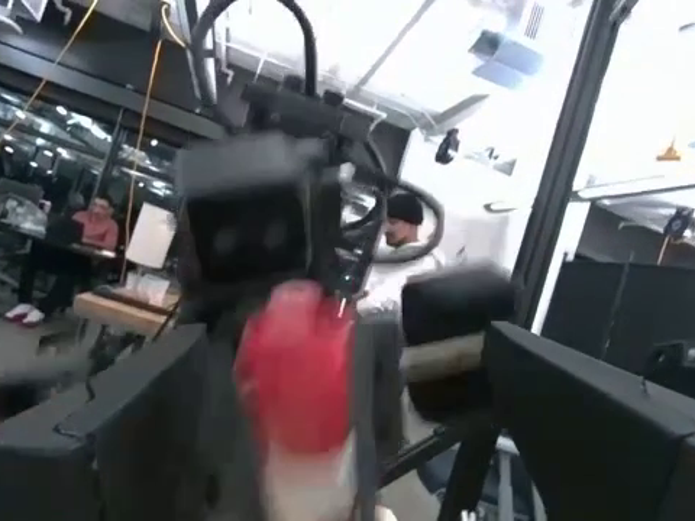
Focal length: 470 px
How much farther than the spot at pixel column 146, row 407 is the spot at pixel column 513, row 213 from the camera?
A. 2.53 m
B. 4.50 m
B.
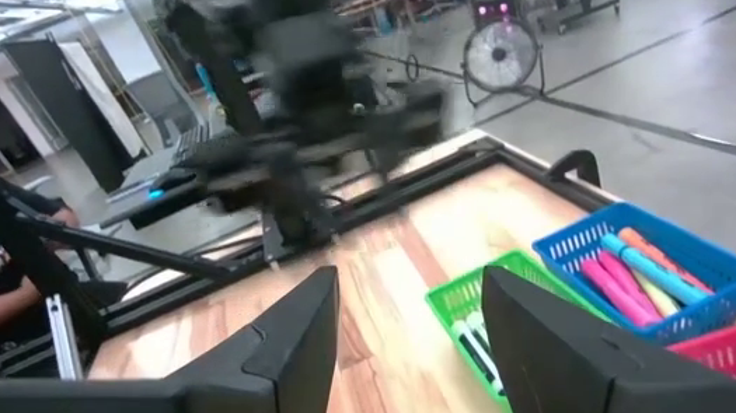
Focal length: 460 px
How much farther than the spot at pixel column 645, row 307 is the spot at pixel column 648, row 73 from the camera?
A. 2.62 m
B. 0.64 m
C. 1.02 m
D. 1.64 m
A.
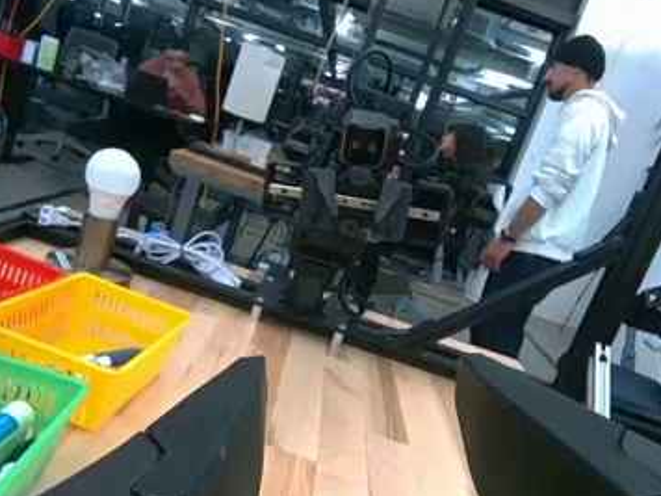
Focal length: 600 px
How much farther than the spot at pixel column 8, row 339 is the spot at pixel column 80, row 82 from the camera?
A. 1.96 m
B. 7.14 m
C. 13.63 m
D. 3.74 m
D.
